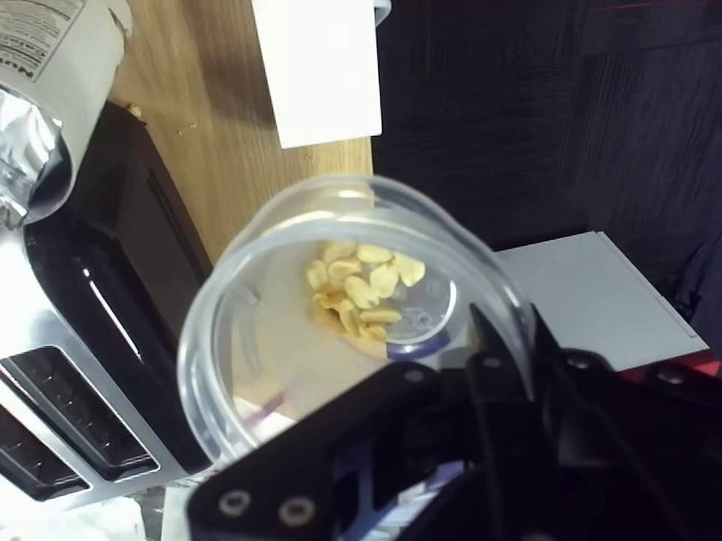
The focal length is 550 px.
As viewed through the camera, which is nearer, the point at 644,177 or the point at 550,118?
the point at 550,118

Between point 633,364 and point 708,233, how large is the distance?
0.90 metres

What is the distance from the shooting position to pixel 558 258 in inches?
63.32

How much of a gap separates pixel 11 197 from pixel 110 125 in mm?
168

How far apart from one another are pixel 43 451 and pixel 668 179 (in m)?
1.79

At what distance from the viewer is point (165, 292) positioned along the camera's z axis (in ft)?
1.26

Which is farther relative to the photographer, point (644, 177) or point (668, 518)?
point (644, 177)

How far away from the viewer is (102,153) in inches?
14.32

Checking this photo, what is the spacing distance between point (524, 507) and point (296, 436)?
0.04m

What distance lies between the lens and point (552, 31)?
126.3cm

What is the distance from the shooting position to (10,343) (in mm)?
314

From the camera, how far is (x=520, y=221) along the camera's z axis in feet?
5.39

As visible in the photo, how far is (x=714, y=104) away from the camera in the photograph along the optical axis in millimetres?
1516

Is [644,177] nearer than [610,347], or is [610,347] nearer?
[610,347]

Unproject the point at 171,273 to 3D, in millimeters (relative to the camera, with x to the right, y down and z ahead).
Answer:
(-135, 2, 409)

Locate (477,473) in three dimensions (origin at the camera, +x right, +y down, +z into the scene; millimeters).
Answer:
(20, 34, 92)

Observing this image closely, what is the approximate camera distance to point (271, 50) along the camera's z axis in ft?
1.22
